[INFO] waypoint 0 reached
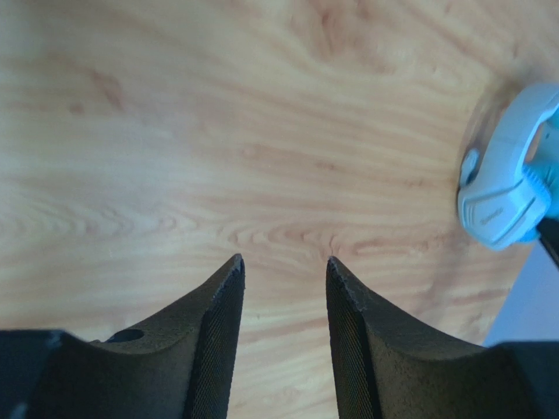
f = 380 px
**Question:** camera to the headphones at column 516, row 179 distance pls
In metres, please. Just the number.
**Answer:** 0.421

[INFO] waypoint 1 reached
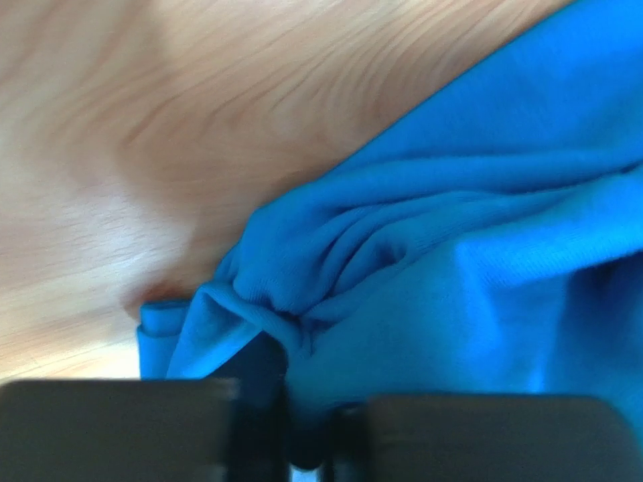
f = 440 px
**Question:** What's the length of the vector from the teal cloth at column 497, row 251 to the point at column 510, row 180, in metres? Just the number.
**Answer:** 0.027

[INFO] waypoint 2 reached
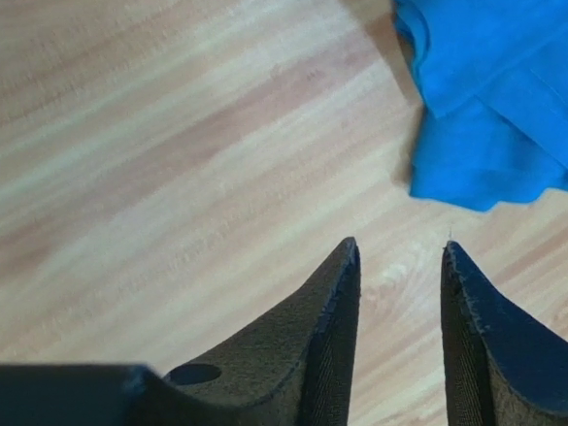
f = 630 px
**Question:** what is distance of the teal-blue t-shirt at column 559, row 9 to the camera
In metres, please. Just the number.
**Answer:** 0.211

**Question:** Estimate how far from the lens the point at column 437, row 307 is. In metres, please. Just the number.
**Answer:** 0.287

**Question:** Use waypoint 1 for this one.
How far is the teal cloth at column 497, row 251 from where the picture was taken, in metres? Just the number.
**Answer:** 0.079

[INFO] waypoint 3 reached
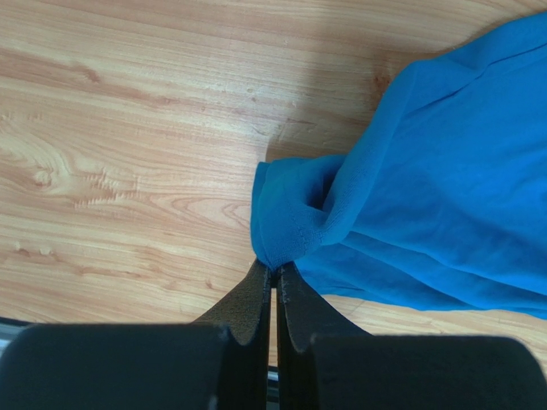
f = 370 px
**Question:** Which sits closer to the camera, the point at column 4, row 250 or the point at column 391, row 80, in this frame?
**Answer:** point at column 391, row 80

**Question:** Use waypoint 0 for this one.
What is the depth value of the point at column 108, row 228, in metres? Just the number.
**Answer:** 0.247

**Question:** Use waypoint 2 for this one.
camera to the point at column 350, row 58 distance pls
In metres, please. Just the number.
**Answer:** 0.215

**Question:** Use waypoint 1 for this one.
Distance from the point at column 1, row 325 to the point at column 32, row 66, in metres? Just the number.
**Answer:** 0.074

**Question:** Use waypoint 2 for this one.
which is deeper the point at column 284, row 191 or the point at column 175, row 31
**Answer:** point at column 284, row 191

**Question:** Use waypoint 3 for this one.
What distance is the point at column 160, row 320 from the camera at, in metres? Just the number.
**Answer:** 0.367

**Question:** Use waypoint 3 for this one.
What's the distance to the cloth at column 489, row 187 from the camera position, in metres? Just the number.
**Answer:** 0.281

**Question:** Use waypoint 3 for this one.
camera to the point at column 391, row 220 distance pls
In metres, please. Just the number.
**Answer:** 0.283

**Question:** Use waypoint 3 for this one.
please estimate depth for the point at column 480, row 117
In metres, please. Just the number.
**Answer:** 0.261

